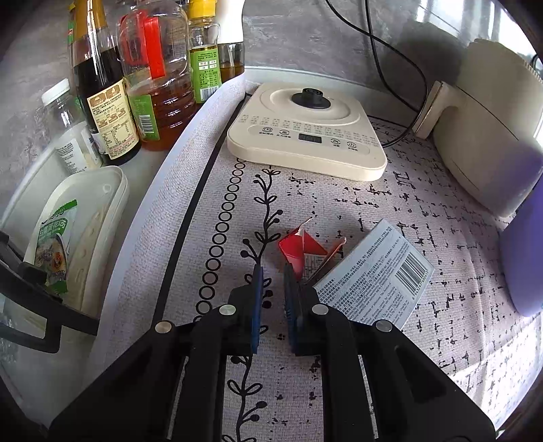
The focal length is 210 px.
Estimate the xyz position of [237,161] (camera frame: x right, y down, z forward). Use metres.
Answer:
(-0.036, -0.059, 0.212)

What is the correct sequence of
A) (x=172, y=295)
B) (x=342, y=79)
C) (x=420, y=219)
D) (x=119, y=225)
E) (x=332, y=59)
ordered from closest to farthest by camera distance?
(x=172, y=295), (x=119, y=225), (x=420, y=219), (x=332, y=59), (x=342, y=79)

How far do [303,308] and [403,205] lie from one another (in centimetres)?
18.0

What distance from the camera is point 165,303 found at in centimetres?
12.2

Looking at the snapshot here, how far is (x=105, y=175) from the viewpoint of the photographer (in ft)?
0.549

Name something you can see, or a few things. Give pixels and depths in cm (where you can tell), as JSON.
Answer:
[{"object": "barcode", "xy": [412, 273], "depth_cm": 12.1}, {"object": "white lidded tub", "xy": [85, 238]}, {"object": "crumpled red carton", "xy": [304, 253], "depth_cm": 15.0}]

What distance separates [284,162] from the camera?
18.7cm

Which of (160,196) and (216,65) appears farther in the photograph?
(216,65)

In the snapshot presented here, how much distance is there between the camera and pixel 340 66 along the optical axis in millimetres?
284

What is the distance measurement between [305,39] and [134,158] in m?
0.324

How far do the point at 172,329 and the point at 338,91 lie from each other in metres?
0.396

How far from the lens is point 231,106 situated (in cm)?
27.0

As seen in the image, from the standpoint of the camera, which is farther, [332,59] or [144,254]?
[332,59]

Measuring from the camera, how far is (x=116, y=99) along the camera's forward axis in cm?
15.0

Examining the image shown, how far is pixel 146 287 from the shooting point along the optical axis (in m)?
0.123

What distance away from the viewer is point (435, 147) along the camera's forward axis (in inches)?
11.28

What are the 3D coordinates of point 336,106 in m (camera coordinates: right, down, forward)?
(0.096, -0.163, 0.263)

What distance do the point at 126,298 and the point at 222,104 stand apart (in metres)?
0.253
